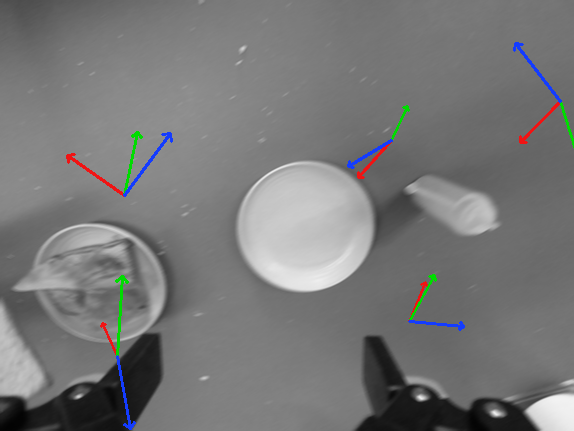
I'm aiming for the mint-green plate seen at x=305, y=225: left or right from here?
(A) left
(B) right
B
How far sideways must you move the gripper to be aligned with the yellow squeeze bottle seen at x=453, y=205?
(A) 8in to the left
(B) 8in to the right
B
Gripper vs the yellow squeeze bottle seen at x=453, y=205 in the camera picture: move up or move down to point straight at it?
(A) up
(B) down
A
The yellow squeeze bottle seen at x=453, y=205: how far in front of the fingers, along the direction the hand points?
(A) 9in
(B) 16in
A
